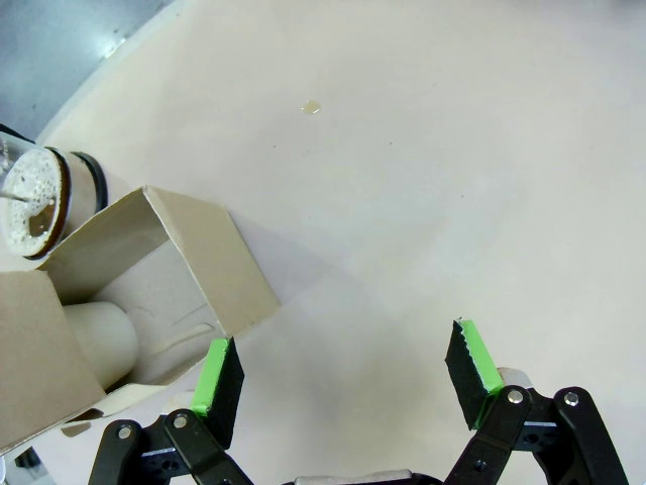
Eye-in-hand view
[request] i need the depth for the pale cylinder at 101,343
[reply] 21.7 cm.
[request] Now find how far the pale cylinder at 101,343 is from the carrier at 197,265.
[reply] 12.1 cm.
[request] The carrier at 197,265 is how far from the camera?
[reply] 16.8 cm.
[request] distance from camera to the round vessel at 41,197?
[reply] 22.2 cm.
